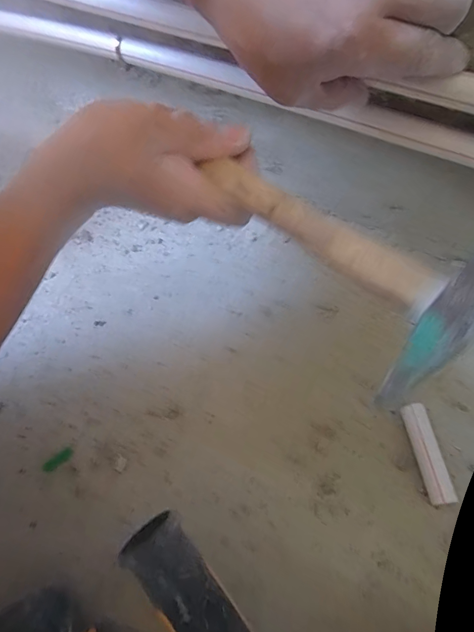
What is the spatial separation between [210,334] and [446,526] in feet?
0.876

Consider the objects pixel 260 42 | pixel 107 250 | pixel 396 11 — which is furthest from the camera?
pixel 107 250

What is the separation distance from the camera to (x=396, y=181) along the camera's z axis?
344mm

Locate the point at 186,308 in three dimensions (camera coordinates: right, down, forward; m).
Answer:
(-0.055, -0.008, 0.428)

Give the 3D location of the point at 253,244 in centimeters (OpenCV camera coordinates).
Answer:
(1.9, -8.3, 45.2)

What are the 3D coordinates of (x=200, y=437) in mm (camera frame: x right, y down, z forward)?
(-34, 113, 363)

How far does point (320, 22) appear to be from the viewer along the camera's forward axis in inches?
7.89

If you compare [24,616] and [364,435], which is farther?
[364,435]

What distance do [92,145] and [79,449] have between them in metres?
0.260

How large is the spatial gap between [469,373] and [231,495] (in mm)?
250

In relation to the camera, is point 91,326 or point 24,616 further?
point 91,326

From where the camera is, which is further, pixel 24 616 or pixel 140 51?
pixel 140 51

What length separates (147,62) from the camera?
353 mm

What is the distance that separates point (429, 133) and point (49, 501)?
419mm

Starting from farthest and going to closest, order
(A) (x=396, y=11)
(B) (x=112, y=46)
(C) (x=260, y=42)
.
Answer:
(B) (x=112, y=46) > (C) (x=260, y=42) > (A) (x=396, y=11)

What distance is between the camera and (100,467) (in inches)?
13.76

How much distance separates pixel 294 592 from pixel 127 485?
0.521 ft

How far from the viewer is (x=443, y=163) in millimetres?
313

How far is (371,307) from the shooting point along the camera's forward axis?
1.337ft

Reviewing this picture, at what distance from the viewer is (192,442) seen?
361 mm

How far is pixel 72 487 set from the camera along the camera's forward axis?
1.120 feet

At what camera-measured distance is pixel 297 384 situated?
0.385 metres

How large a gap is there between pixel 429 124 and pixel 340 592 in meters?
0.351
